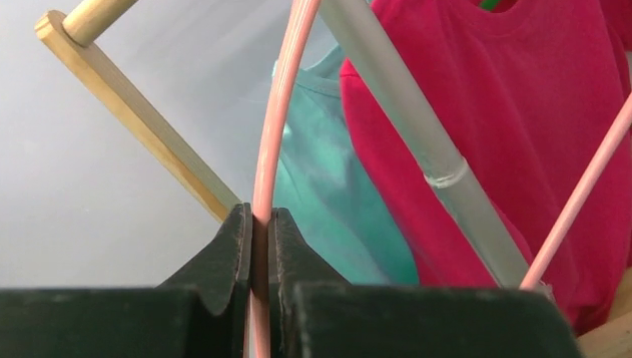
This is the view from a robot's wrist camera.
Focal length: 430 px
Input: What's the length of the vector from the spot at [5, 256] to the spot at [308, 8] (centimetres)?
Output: 64.3
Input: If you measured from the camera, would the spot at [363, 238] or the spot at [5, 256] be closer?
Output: spot at [363, 238]
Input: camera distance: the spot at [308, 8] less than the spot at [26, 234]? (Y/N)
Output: Y
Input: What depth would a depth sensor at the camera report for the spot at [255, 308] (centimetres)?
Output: 11.1
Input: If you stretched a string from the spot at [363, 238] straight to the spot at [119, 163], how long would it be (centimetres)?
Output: 36.5
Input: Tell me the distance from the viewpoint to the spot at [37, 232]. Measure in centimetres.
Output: 55.5
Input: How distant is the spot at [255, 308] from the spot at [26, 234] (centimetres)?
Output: 58.6
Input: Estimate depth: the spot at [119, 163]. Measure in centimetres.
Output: 53.0
